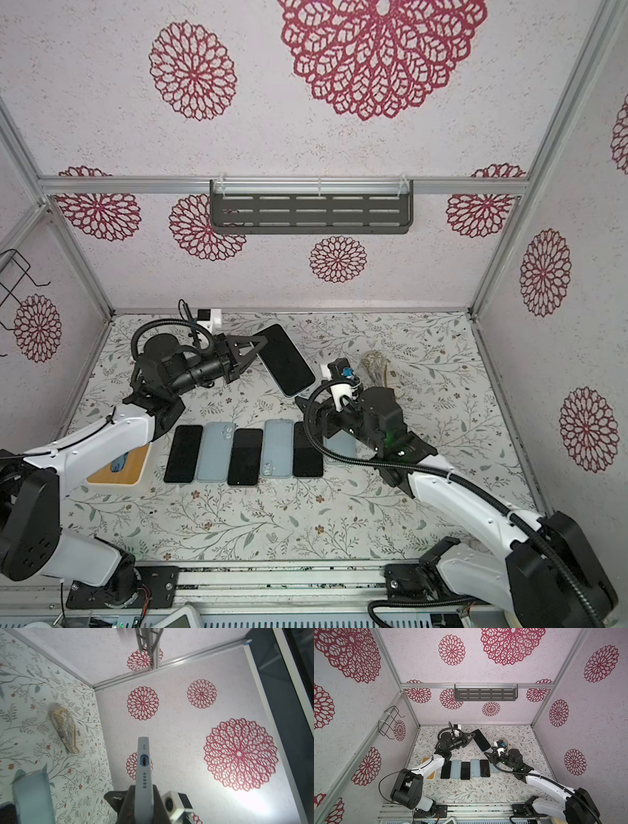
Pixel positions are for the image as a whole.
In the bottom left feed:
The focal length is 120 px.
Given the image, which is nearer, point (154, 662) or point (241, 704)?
point (154, 662)

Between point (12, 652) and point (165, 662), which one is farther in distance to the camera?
point (165, 662)

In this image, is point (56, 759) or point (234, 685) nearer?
point (56, 759)

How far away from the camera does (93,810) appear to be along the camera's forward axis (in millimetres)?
437

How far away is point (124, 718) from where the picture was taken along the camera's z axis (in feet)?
2.44

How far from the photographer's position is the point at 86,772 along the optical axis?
442mm

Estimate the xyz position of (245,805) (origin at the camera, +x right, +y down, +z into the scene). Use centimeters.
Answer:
(47.6, 40.3, 71.2)

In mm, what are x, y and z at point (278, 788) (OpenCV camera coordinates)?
(639, 307, 712)

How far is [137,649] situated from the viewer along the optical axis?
1.802 feet

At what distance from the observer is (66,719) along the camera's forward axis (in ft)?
1.17

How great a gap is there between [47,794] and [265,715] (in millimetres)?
1004

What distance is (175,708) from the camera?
0.74 m

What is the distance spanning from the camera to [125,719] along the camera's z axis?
74.3 centimetres

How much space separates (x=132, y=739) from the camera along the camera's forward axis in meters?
0.74

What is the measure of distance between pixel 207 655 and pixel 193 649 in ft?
0.35

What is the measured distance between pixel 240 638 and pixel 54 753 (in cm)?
98.9

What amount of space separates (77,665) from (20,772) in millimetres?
454
